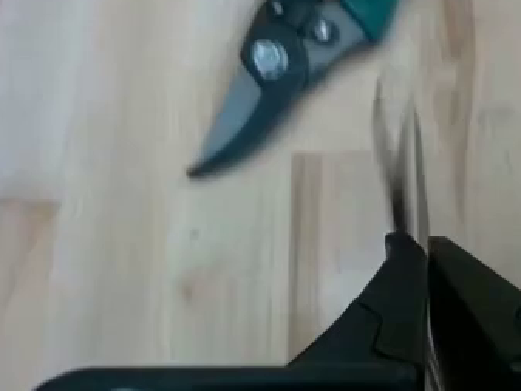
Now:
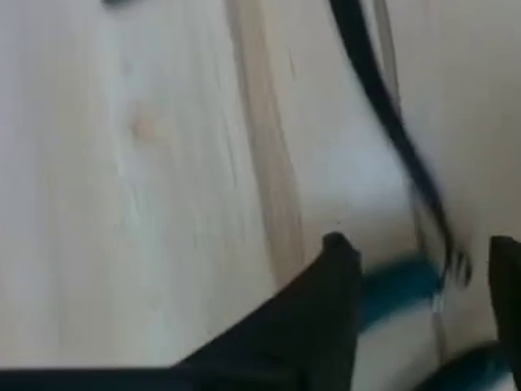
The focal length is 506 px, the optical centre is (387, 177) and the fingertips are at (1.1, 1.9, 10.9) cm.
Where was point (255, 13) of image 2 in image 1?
[315, 207]
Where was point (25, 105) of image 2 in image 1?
[95, 250]
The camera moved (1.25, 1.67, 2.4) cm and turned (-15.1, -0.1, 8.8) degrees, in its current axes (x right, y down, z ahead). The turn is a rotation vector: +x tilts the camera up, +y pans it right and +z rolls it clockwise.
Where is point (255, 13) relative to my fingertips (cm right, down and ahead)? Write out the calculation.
In image 1: (315, 207)
Lens distortion: small
With the camera's turn undone = (315, 207) rotated by (15.1, 0.1, -8.8) degrees = (310, 84)
Disparity in y = 84 - 13 = 71 px
Pixels from centre = 84 - 177 = -93 px
Depth = (focal length * move down - pixels from centre * move ahead) / disparity = (506 * 1.67 - (-93) * 2.4) / 71 = (845.02 - (-223.2)) / 71 = 1068.22 / 71 = 15.0 cm
Right of the camera = (x - centre x) * depth / focal length = (255 - 387) * 15.0 / 506 = -3.9 cm
Down from the camera = (y - centre y) * depth / focal length = (13 - 177) * 15.0 / 506 = -4.9 cm
From the fingertips = (right, down, depth) - fingertips = (-3.9, -4.9, 15.0) - (1.1, 1.9, 10.9) = (-5.0, -6.8, 4.1) cm
Between the fingers? no
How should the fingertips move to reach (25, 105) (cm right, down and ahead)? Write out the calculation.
In image 1: (95, 250)
Lens distortion: small
With the camera's turn undone = (95, 250) rotated by (15.1, 0.1, -8.8) degrees = (105, 160)
Disparity in x = 105 - 25 = 80 px
Pixels from centre = 105 - 387 = -282 px
Depth = (focal length * move right - pixels from centre * move ahead) / disparity = (506 * 1.25 - (-282) * 2.4) / 80 = (632.5 - (-676.8)) / 80 = 1309.3 / 80 = 16.4 cm
Right of the camera: about -11.9 cm
Down from the camera: about -2.3 cm
From the fingertips = (right, down, depth) - fingertips = (-11.9, -2.3, 16.4) - (1.1, 1.9, 10.9) = (-13.0, -4.2, 5.5) cm
Between the fingers? no
